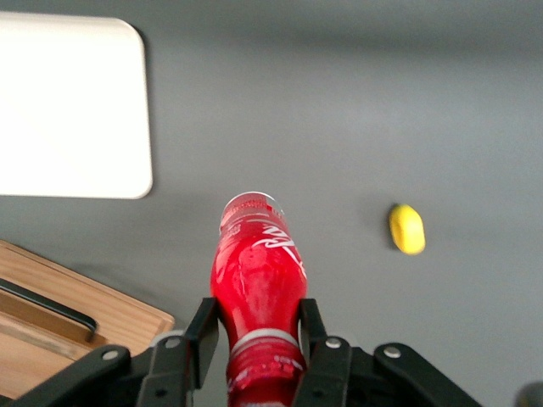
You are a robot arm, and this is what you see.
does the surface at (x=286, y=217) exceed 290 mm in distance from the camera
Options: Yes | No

Yes

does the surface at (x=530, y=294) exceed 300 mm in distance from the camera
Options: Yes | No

Yes

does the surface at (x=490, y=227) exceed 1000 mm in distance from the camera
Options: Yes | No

No

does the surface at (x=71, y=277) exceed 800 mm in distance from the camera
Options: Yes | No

No

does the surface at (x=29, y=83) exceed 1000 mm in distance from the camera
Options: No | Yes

No

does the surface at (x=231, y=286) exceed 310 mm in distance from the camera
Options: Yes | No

No

